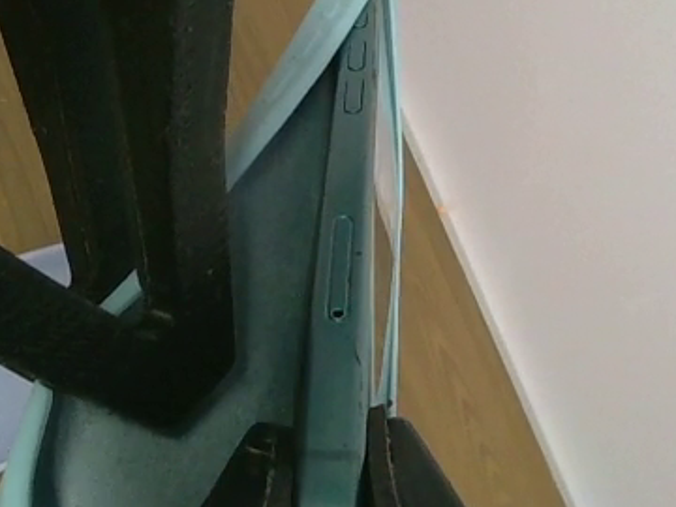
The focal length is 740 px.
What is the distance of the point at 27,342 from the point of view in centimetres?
7.4

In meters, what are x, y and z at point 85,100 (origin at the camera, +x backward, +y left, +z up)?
(-0.095, 0.033, 0.020)

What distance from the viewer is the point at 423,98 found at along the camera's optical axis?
54.6cm

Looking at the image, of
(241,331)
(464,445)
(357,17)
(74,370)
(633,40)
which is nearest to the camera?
(74,370)

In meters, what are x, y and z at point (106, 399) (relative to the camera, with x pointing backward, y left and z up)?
(-0.086, 0.027, -0.017)

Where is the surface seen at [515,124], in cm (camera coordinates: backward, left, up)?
(-50.7, -12.3, 8.9)

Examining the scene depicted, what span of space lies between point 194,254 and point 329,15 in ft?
0.251

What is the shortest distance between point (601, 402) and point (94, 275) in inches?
19.17

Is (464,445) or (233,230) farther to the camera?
(464,445)

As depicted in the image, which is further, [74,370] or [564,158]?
[564,158]

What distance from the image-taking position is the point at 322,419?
8.7cm

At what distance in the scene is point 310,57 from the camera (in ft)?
0.452

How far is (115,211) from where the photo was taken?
3.99 inches

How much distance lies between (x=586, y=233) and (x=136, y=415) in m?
0.450

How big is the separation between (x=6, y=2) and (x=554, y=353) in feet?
1.631

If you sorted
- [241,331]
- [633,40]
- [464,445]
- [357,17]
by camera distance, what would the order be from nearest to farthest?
[241,331]
[357,17]
[633,40]
[464,445]

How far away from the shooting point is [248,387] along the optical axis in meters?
0.103

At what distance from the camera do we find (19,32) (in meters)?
0.096

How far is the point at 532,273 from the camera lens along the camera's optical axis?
0.531 meters

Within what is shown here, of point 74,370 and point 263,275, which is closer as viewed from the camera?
point 74,370

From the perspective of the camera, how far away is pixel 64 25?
0.299 feet

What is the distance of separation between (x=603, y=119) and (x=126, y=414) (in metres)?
0.438

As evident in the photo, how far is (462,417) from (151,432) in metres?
0.407
